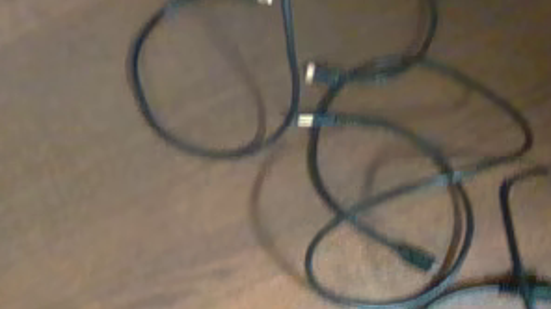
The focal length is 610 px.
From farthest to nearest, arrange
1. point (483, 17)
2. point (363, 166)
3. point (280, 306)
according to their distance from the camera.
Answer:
1. point (483, 17)
2. point (363, 166)
3. point (280, 306)

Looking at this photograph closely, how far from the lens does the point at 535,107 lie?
21.43 inches

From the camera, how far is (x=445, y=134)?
532 millimetres

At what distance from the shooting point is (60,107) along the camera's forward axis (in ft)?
1.702

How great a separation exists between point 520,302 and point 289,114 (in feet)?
0.789

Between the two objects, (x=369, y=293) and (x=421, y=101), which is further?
(x=421, y=101)

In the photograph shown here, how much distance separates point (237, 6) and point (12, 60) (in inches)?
8.15

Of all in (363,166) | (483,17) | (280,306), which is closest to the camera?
(280,306)

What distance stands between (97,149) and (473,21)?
0.345 meters

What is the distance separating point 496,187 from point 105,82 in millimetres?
343

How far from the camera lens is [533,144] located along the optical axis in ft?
1.755

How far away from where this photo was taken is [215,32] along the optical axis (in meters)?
0.547

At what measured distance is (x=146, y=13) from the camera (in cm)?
54.8

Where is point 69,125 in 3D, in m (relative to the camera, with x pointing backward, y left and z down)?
(-0.514, 0.179, -0.025)

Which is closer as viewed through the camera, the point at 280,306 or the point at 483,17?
the point at 280,306

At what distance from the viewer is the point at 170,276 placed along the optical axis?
48.4cm

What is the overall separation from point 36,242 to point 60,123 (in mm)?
106

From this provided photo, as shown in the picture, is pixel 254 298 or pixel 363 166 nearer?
pixel 254 298

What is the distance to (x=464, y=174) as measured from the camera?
1.719 feet

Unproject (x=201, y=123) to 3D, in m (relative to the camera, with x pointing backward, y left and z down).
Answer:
(-0.522, 0.064, -0.026)

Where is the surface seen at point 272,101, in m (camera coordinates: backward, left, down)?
(-0.532, 0.004, -0.045)

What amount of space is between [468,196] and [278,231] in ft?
0.522

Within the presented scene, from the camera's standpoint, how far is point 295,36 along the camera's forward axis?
0.550 meters
